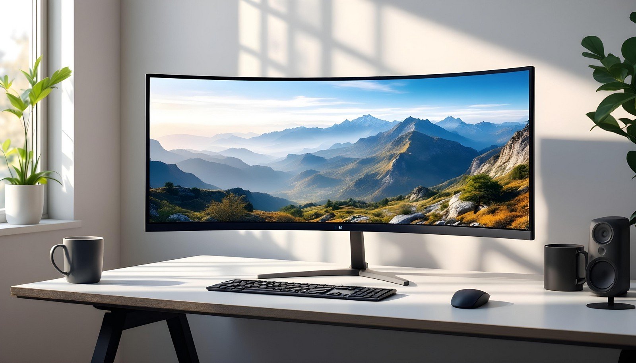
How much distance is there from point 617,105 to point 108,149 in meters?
2.04

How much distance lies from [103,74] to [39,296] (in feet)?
4.21

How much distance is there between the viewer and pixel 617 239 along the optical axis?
54.9 inches

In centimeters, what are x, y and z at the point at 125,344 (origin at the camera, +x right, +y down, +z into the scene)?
(-89, 76, 253)

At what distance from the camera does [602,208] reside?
1.85m

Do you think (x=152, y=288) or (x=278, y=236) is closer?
(x=152, y=288)

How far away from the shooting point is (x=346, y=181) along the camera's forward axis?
1732 mm

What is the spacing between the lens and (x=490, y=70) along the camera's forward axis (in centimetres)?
165

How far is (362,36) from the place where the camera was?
2191 mm

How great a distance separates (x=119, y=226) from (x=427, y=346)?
1497mm

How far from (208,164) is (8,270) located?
94 cm

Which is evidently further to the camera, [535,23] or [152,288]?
[535,23]

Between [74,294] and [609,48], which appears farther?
[609,48]

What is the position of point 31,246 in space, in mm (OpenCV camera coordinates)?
(-1121, 256, 2129)

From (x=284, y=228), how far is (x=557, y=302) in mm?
837

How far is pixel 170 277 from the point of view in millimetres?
1696

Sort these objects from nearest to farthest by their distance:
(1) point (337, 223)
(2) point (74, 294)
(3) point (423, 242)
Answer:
1. (2) point (74, 294)
2. (1) point (337, 223)
3. (3) point (423, 242)

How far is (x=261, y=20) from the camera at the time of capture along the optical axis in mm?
2348

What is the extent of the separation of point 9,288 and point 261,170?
1109mm

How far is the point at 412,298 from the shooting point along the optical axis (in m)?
1.41

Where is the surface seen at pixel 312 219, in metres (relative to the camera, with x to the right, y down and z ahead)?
(-0.02, 0.12, 1.77)

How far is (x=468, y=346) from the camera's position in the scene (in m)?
1.98

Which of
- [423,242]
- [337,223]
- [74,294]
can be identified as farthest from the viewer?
[423,242]
